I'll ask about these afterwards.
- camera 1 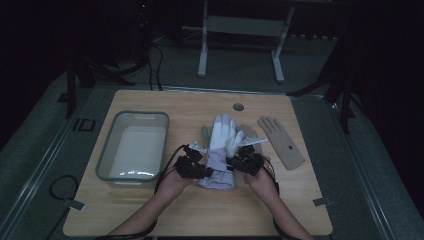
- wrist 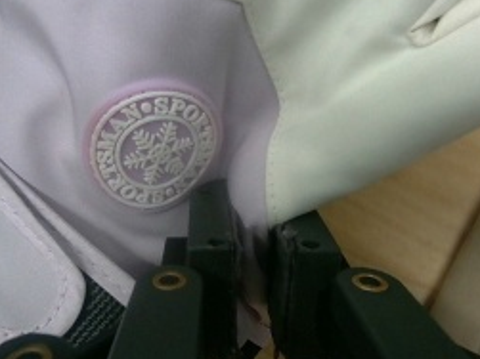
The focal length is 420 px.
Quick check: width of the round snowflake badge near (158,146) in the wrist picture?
approx. 2.4 centimetres

